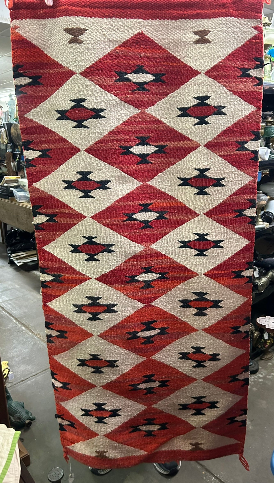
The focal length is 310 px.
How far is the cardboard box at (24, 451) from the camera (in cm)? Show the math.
Endpoints: (18, 443), (30, 463)
Real size: about 10.5 cm
Apparent size = sqrt((30 - 18)^2 + (463 - 443)^2) = 23 px
Depth = focal length * real size / apparent size = 310 * 10.5 / 23 = 141.5 cm
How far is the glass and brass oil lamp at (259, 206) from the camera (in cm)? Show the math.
Endpoints: (261, 191), (260, 228)
Real size: about 19.3 cm
Apparent size = sqrt((261 - 260)^2 + (228 - 191)^2) = 37 px
Depth = focal length * real size / apparent size = 310 * 19.3 / 37 = 161.7 cm
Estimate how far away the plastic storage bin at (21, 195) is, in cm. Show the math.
Endpoints: (14, 195), (29, 195)
Real size: about 16.6 cm
Apparent size = 29 - 14 = 15 px
Depth = focal length * real size / apparent size = 310 * 16.6 / 15 = 343.1 cm
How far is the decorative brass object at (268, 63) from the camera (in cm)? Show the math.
Endpoints: (268, 44), (268, 82)
Real size: about 18.4 cm
Apparent size = 82 - 44 = 38 px
Depth = focal length * real size / apparent size = 310 * 18.4 / 38 = 150.1 cm
